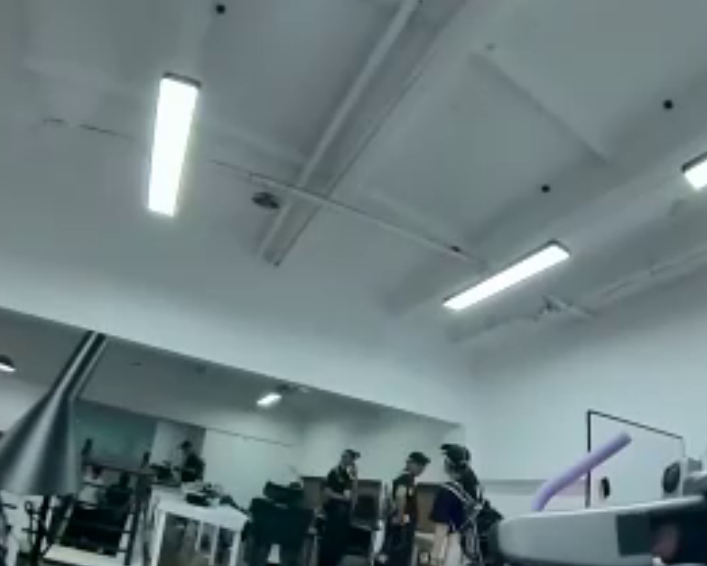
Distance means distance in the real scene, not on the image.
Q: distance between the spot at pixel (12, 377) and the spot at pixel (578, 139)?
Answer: Just about 646.2 cm.
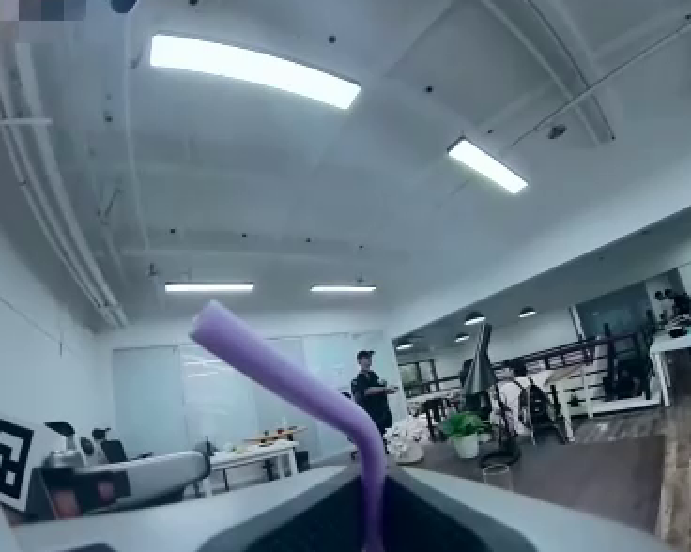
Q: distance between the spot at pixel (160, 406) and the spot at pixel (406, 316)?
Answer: Just about 501.4 cm.
